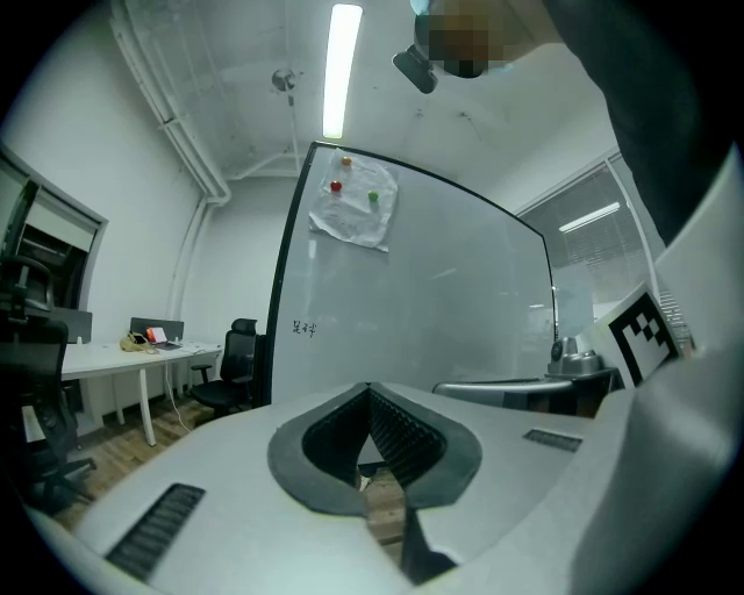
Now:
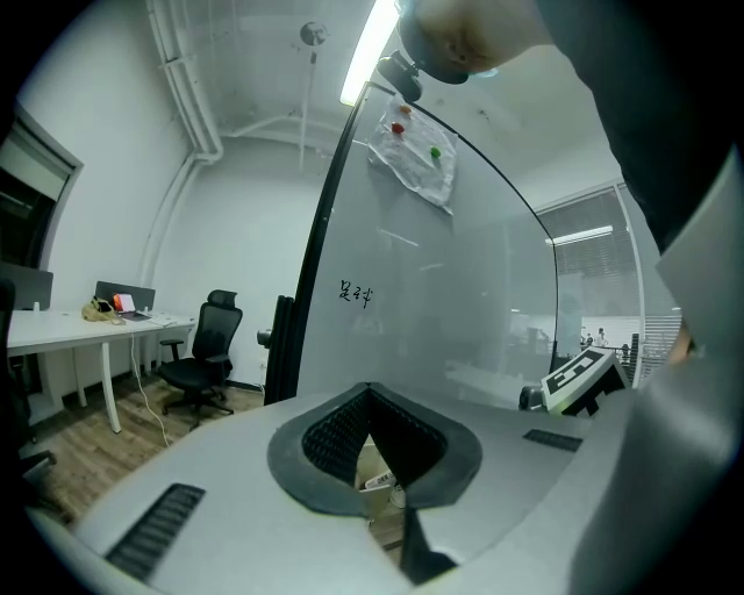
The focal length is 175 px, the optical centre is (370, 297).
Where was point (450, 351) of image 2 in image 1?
[394, 365]
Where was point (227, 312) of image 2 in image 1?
[249, 337]
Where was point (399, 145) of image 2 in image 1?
[336, 203]
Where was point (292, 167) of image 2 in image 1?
hidden
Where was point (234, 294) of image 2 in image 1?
[254, 321]
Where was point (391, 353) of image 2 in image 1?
[335, 367]
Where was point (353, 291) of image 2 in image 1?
[302, 326]
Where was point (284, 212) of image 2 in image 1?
hidden
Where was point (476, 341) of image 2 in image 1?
[425, 355]
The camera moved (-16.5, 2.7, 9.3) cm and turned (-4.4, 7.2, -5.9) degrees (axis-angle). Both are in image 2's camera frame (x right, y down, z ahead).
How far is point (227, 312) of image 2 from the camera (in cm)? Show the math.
In image 1: (249, 337)
Lens distortion: too large to triangulate
Estimated depth ≈ 136.3 cm
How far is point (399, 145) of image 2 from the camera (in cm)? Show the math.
In image 1: (336, 203)
Lens distortion: too large to triangulate
Estimated depth ≈ 28.6 cm
